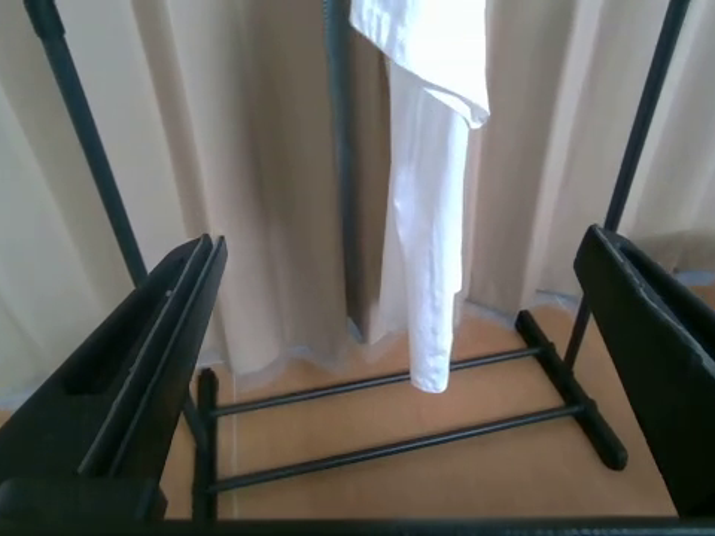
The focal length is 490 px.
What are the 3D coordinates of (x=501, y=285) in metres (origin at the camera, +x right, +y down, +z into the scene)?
(0.339, 0.039, 1.147)

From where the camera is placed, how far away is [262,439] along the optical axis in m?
0.97

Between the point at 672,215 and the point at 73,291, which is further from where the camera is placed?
the point at 672,215

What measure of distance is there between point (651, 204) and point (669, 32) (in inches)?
22.70

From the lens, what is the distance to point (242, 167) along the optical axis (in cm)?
82.5

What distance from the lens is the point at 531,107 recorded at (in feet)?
2.88

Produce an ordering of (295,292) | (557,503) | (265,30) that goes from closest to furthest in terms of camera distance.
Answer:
(265,30) < (557,503) < (295,292)

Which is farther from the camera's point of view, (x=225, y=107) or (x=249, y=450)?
(x=249, y=450)

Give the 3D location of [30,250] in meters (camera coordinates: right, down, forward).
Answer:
(-0.572, -0.030, 0.856)

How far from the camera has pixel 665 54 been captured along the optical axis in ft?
2.04

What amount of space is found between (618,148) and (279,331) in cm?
80.1

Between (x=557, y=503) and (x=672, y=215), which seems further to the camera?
(x=672, y=215)

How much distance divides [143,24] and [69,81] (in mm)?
215

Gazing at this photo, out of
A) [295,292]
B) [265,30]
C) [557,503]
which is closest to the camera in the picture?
[265,30]

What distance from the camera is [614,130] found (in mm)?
942

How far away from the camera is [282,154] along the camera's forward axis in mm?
837

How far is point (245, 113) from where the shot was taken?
787 mm

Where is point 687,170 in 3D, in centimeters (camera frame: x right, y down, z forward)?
(70.3, -20.8, 102.1)

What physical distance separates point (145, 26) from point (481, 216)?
719 millimetres

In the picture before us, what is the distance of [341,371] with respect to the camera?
110.9 cm

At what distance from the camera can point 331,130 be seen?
0.78 m

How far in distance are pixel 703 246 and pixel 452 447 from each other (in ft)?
2.77

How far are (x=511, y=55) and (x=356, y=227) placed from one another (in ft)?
1.34
